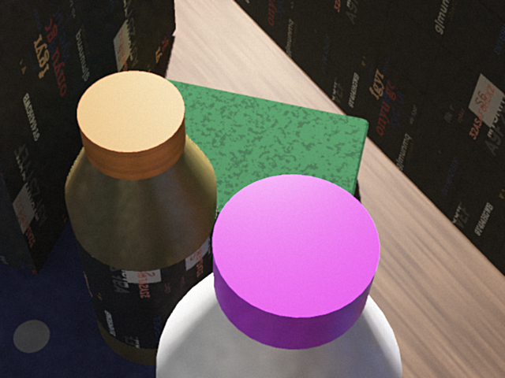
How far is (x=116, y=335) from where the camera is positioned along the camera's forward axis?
1.014 ft

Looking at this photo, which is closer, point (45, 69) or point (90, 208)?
point (90, 208)

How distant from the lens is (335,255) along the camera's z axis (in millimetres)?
150

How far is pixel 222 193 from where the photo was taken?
0.33 meters

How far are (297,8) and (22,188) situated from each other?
0.50m

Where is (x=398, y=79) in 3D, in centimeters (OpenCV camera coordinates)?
(11.8, -8.8, 67.7)

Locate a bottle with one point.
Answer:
[139, 209]

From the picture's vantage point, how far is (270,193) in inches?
6.19

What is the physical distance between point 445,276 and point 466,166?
1.047 ft

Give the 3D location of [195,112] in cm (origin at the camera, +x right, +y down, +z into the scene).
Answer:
(-2.4, -3.2, 35.1)

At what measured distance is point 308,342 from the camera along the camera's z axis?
151mm

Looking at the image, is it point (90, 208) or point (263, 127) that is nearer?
point (90, 208)

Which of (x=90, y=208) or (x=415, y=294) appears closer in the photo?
(x=90, y=208)

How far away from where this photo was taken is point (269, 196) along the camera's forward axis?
0.514 feet

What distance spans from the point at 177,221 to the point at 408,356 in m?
0.13

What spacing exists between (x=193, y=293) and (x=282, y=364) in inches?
1.46

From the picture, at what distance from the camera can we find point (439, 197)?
708mm

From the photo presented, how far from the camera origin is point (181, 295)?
0.28m
